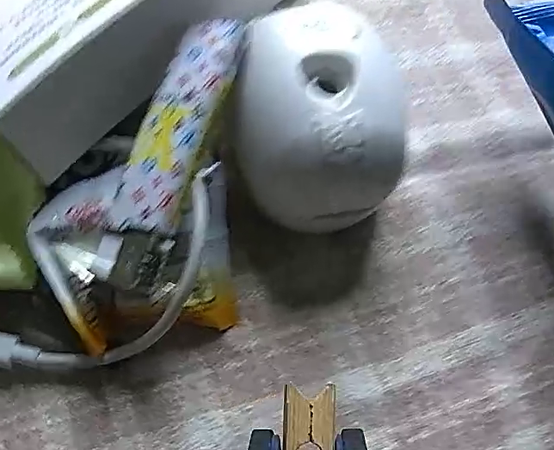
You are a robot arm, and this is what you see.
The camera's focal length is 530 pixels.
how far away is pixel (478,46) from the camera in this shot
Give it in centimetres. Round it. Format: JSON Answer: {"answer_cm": 21}
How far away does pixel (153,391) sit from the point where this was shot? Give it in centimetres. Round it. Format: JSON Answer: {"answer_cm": 15}
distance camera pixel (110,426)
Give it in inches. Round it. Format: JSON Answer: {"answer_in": 6}
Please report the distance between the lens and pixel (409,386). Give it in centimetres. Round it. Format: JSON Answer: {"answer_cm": 15}
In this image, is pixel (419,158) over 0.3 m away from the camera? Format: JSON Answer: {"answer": false}
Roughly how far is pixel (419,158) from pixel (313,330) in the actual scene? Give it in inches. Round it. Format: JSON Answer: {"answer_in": 3}
